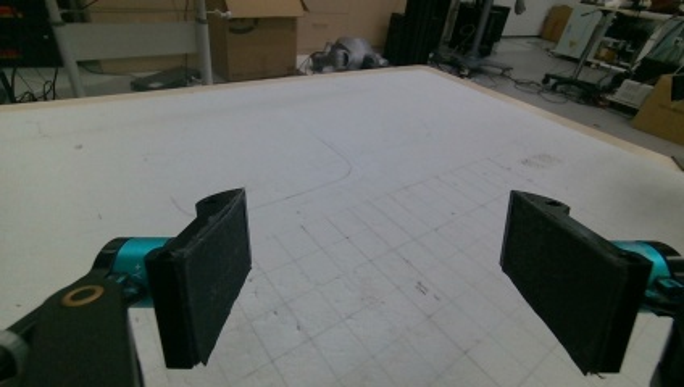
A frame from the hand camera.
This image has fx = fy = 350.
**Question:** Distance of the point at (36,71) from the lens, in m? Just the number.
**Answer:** 2.08

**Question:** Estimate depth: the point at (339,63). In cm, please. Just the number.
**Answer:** 247

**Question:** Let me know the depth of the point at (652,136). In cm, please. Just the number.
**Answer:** 239

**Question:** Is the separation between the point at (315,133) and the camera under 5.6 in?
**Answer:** no

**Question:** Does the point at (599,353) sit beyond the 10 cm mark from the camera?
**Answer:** no

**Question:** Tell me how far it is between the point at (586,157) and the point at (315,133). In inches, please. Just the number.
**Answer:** 12

